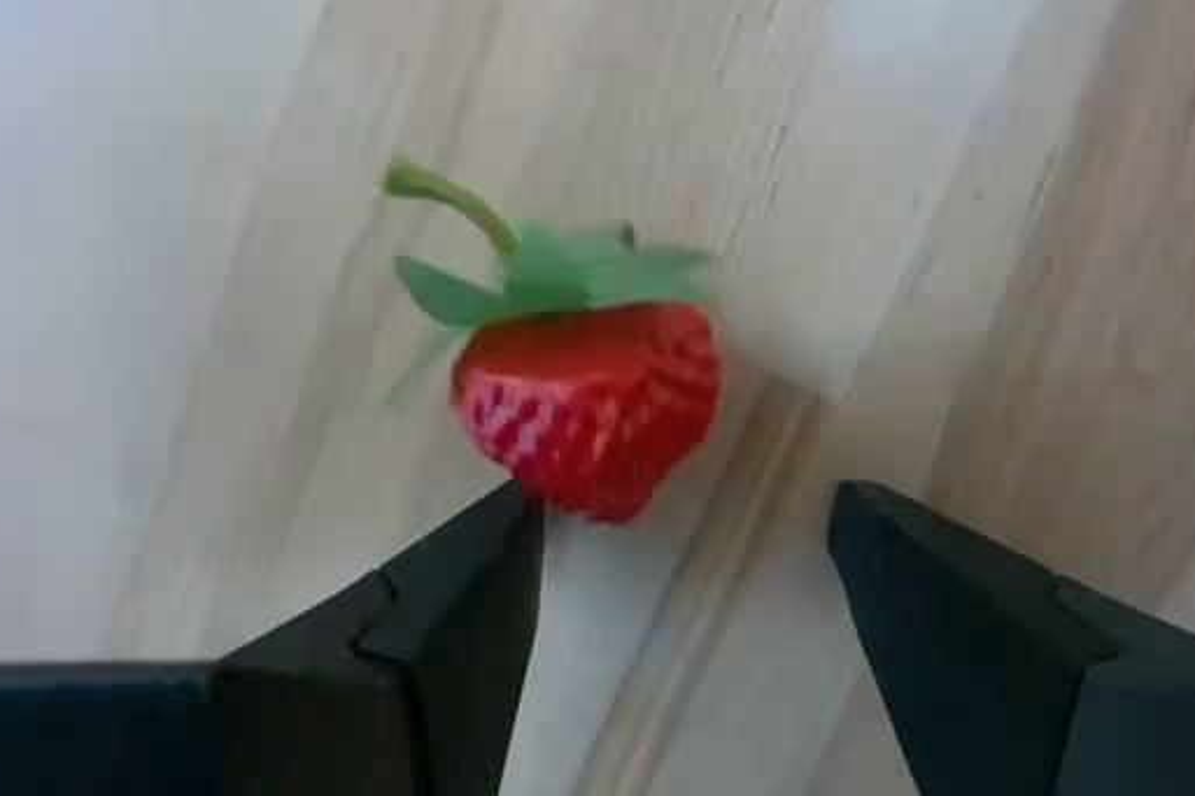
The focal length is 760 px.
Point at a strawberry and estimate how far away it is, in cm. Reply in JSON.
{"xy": [590, 366], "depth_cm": 8.7}
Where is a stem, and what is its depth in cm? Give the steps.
Position in the image: (413, 180)
Opposite edges: (388, 169), (516, 242)
Span in the image = √((516 − 388)² + (242 − 169)²) = 147 px
True span ≈ 2.0 cm
Depth = focal length × true span ÷ span in the image = 760 × 2.0 ÷ 147 = 10.3 cm
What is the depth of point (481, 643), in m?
0.07
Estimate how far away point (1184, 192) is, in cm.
9.6
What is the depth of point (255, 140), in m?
0.10
